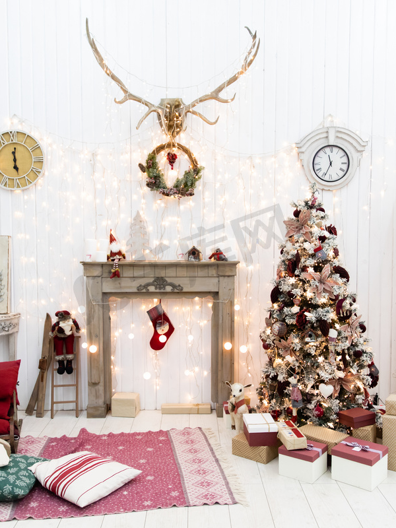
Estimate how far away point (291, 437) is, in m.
2.670
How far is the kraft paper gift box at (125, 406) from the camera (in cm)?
361.9
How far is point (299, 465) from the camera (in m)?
2.631
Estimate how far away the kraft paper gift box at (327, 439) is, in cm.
279.9
